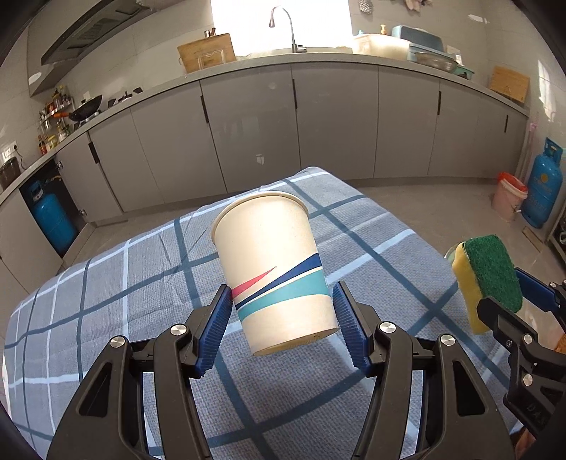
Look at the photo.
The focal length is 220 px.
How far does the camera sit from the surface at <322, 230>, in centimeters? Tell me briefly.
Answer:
Seen from the camera, the surface at <322, 230> lies at a depth of 29.6 centimeters.
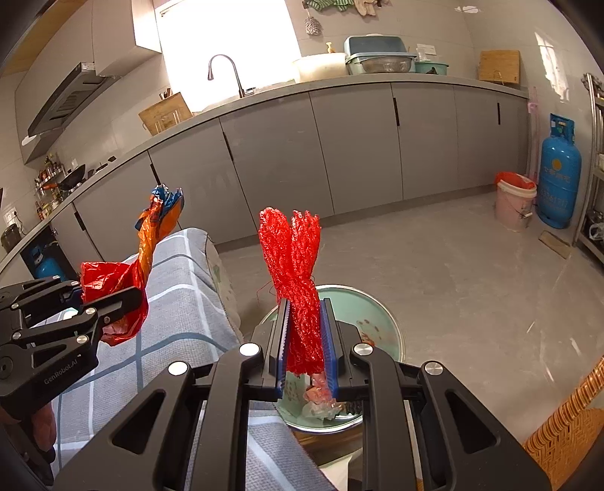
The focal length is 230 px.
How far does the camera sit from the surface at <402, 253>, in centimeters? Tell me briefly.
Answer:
Seen from the camera, the surface at <402, 253> lies at a depth of 99.2 centimeters.
